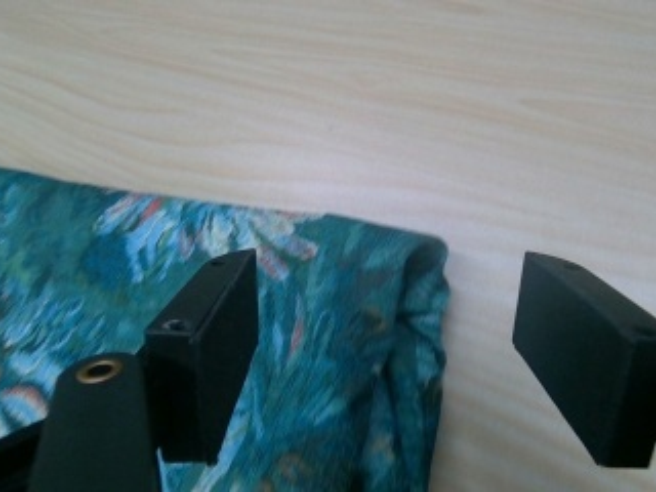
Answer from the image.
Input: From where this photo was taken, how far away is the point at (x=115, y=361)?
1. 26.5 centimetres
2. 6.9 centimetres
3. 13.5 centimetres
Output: 2
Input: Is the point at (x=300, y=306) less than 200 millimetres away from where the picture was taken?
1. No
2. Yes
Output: 2
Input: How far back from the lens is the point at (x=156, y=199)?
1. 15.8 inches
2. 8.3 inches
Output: 2
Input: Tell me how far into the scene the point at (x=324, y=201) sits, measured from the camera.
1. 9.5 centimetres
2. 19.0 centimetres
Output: 2
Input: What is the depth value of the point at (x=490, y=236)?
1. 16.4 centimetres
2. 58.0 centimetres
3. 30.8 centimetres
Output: 1
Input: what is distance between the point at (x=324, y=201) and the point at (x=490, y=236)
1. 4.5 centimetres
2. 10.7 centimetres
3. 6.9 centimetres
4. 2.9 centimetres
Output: 3
